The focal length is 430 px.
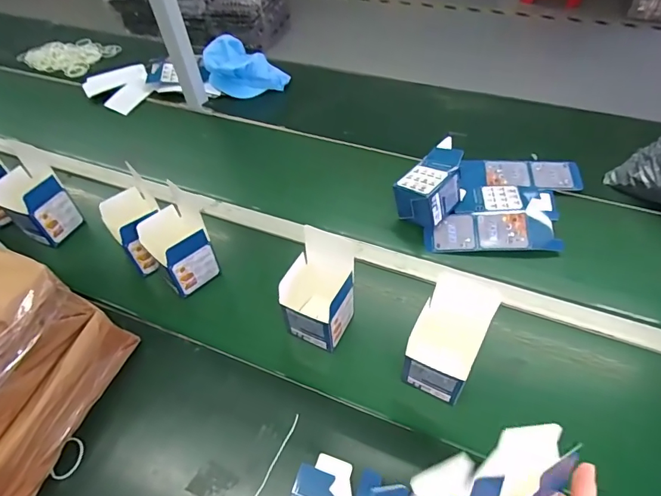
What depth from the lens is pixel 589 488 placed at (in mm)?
298

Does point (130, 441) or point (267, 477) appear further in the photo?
point (130, 441)

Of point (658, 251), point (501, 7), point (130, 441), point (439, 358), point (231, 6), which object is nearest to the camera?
point (439, 358)

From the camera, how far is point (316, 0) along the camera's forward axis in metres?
2.383

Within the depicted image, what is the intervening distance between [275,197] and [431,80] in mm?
1591

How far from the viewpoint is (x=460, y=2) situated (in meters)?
2.432

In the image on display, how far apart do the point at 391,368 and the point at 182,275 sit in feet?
1.236

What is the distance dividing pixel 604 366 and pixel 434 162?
1.394 feet

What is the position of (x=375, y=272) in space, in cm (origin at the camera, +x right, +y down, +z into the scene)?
(7.6, 4.2, 72.5)

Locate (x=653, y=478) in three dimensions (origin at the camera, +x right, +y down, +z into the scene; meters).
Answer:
(0.441, 0.315, 0.589)

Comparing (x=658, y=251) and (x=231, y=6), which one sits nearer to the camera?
(x=658, y=251)

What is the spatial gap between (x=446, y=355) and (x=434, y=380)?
54mm

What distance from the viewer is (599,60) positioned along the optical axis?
2.301 meters

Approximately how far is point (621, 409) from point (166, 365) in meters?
0.675

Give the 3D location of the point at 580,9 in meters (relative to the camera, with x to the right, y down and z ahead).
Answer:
(1.288, -1.229, 2.221)

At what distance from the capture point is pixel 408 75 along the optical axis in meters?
2.611

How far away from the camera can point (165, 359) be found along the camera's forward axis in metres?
0.673

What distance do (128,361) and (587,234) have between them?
0.963m

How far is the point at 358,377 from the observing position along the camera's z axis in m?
0.721

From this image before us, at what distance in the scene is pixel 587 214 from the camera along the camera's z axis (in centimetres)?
96.0

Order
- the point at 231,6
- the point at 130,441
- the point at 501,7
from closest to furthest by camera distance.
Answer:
the point at 130,441 < the point at 231,6 < the point at 501,7

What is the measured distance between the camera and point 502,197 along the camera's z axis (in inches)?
31.64

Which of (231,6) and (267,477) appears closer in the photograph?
(267,477)
